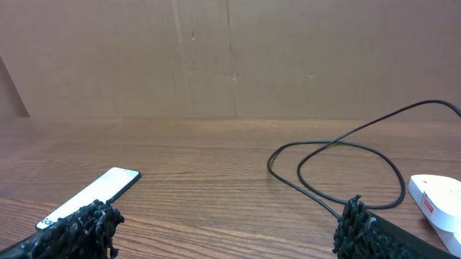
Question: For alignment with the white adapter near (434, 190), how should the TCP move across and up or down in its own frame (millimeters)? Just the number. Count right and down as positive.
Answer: (260, 122)

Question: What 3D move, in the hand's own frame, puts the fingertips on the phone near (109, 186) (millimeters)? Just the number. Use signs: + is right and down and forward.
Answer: (-214, 196, 261)

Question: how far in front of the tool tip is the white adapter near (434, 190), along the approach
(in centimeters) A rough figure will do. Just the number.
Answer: 16

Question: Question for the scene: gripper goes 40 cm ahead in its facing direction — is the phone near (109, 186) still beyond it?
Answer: No.

